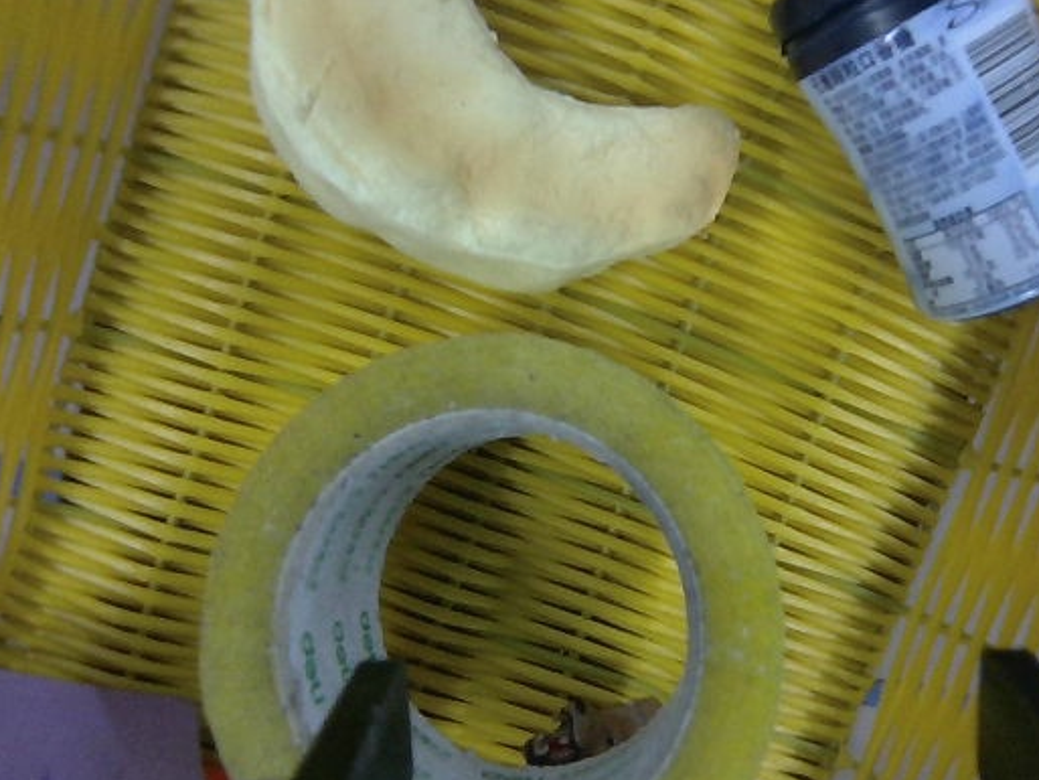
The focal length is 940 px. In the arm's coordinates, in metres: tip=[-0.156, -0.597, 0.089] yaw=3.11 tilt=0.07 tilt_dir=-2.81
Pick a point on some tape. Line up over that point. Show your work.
Tape: pixel (292, 600)
Going straight down, the gripper lands at: (683, 663)
Offset right in the image: about -0.073 m
Offset up in the image: about 0.008 m
Image right, in the arm's axes = (cos(yaw), sin(yaw)) = (cos(3.11), sin(3.11)) = (-1.000, 0.032)
Image up, in the arm's axes = (-sin(yaw), cos(yaw)) = (-0.032, -1.000)
Move = offset right * image right + offset up * image up = -0.073 * (-1.000, 0.032) + 0.008 * (-0.032, -1.000) = (0.073, -0.010) m
Target = tip + move = (-0.156, -0.597) + (0.073, -0.010) = (-0.083, -0.607) m
Length of the move = sqrt(0.073^2 + (-0.010)^2) = 0.074 m
Already lined up (within 0.02 m)? 0.074 >= 0.02, so no
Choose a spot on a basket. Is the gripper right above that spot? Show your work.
Basket: pixel (1029, 477)
Going straight down, the gripper lands at: (683, 663)
Offset right in the image: about 0.089 m
Offset up in the image: about 0.018 m
Image right, in the arm's axes = (cos(yaw), sin(yaw)) = (cos(3.11), sin(3.11)) = (-1.000, 0.032)
Image up, in the arm's axes = (-sin(yaw), cos(yaw)) = (-0.032, -1.000)
Move = offset right * image right + offset up * image up = 0.089 * (-1.000, 0.032) + 0.018 * (-0.032, -1.000) = (-0.090, -0.015) m
Target = tip + move = (-0.156, -0.597) + (-0.090, -0.015) = (-0.246, -0.612) m
Length of the move = sqrt((-0.090)^2 + (-0.015)^2) = 0.091 m
Lined up (within 0.02 m)? 0.091 >= 0.02, so no
